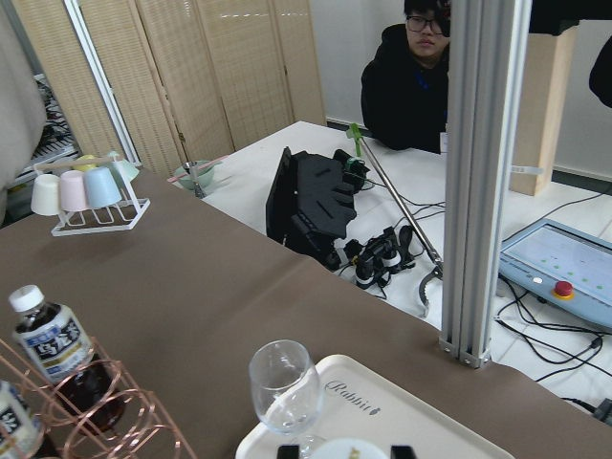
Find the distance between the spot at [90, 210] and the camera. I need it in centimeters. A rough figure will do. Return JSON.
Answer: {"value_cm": 123}
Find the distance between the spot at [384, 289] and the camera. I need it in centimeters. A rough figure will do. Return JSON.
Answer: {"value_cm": 95}
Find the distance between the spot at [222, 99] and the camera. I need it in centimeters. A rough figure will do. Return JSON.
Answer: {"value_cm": 224}
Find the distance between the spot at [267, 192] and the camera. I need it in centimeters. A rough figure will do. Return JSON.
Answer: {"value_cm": 138}
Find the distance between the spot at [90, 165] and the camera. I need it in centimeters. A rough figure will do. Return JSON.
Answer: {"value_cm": 111}
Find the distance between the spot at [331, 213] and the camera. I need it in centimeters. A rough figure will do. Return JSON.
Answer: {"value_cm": 102}
